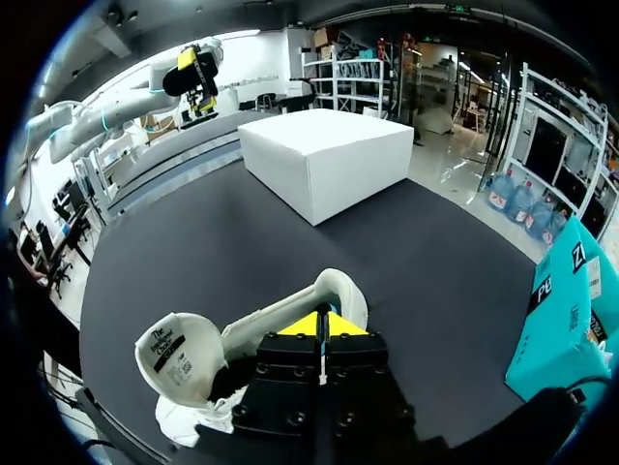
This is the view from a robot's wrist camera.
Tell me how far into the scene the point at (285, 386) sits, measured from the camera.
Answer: 5.9 cm
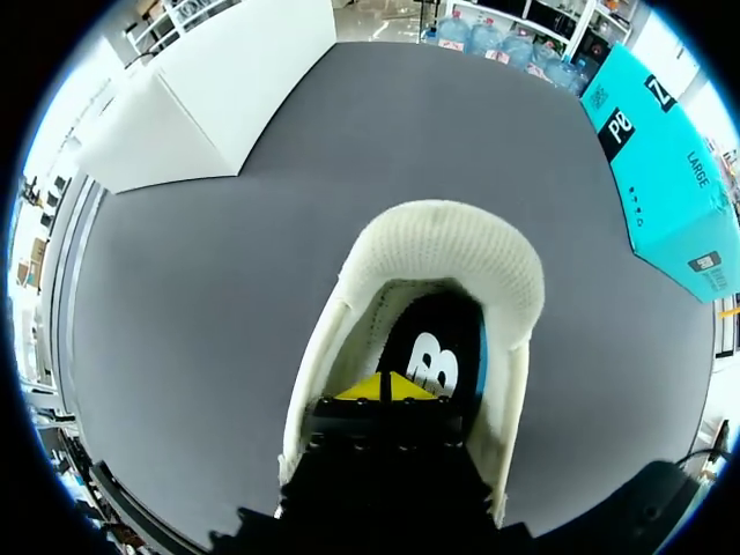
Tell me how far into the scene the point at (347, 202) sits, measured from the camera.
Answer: 17.1 cm
